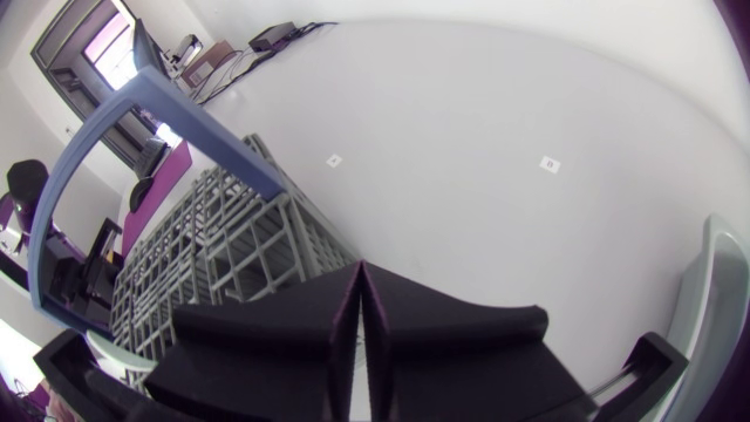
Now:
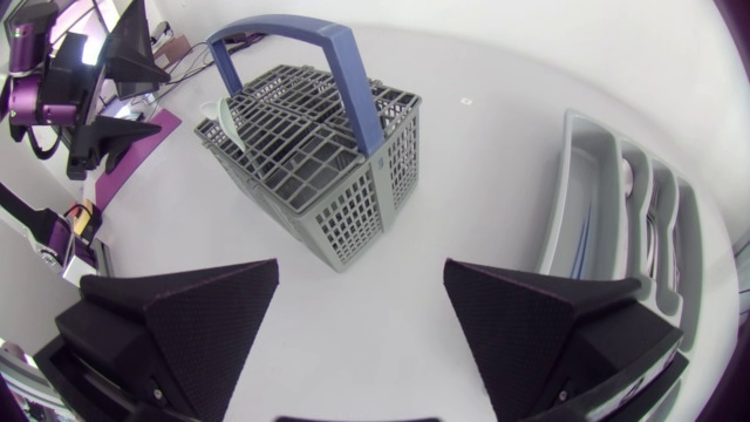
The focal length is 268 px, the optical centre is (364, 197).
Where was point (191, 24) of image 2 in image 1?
[228, 29]
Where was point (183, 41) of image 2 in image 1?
[225, 46]
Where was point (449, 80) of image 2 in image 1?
[522, 114]
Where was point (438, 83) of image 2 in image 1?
[505, 122]
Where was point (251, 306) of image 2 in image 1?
on the gripper
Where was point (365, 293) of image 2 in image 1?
out of view
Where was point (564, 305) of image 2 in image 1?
on the gripper
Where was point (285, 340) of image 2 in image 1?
out of view
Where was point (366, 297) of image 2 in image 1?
out of view
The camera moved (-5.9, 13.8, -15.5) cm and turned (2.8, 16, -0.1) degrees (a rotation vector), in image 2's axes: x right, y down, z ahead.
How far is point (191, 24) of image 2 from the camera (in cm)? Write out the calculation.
Same point in image 1: (228, 29)
Lens distortion: too large to triangulate
Depth ≈ 131.4 cm
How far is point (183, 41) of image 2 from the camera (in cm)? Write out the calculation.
Same point in image 1: (225, 46)
Lens distortion: too large to triangulate
Depth ≈ 149.3 cm
